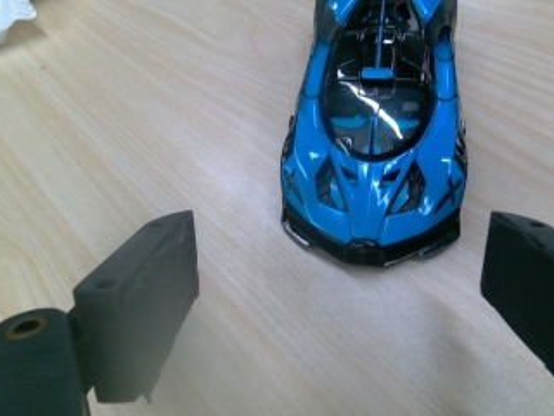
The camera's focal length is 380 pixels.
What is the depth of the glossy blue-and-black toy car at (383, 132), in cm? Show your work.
True size ≈ 6.5 cm
Edge pixels: (289, 132), (463, 132)
Size in pixels = 463 − 289 = 174 px
Depth = focal length × true size / size in pixels = 380 × 6.5 / 174 = 14.2 cm
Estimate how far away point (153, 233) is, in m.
0.082
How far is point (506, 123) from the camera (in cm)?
16.4
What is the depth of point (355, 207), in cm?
13.1
